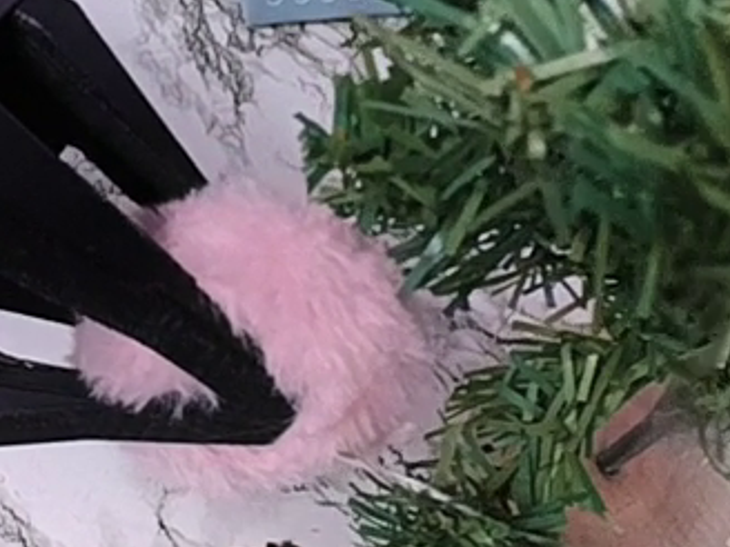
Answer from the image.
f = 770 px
Depth reading at the surface at 619,370 in centimeters? No need to be exact.
=> 15
Which is farther away in this picture, the surface at 103,356 or the surface at 272,101?
=> surface at 272,101
does the camera sit more than 90cm from the surface at 103,16
=> no
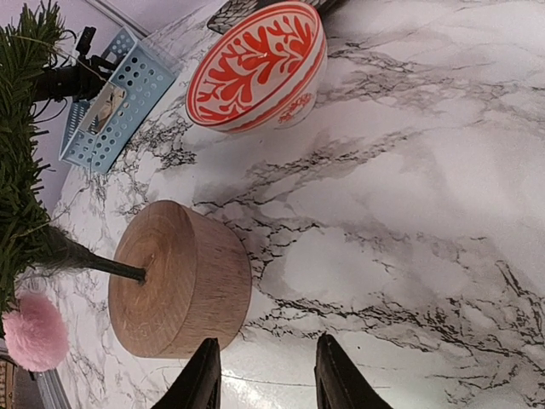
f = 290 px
Depth reading at the surface at 394,265 in centimeters? No need to be exact.
=> 14
Which is farther away in this picture, the surface at 231,326 or the surface at 121,397?
=> surface at 121,397
does the camera sit more than 30cm from the surface at 491,198
=> no
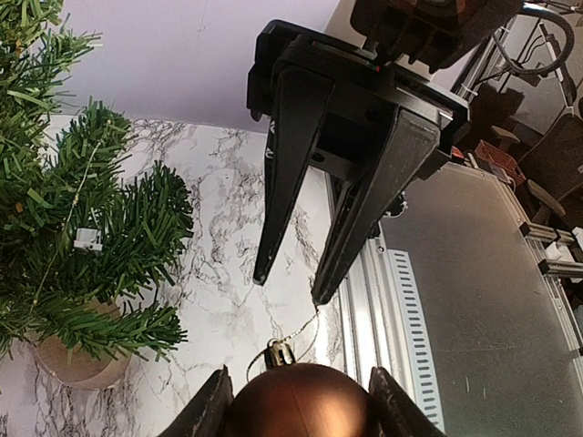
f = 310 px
Depth reading at the surface at 141,86 in centimeters? No need to be exact.
=> 57
Which is farther away in this picture, the surface at 475,80 or the surface at 149,257?
=> surface at 475,80
does the camera sit more than 74cm from the surface at 489,295
=> no
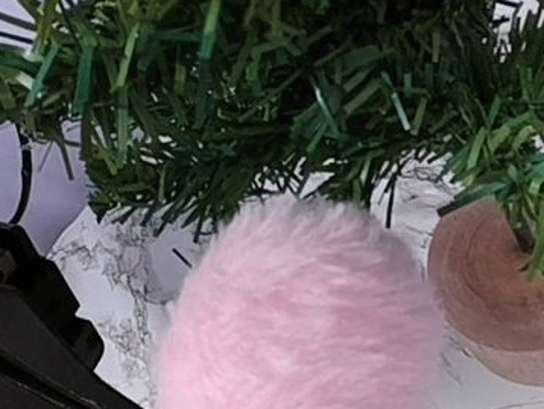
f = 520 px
Depth reading at the surface at 499,123 in centimeters? No need to be exact.
=> 13
Which is farther away in this picture, the surface at 189,379 or the surface at 503,160?
=> surface at 503,160
does the camera sit more than 30cm from the surface at 40,368
=> no
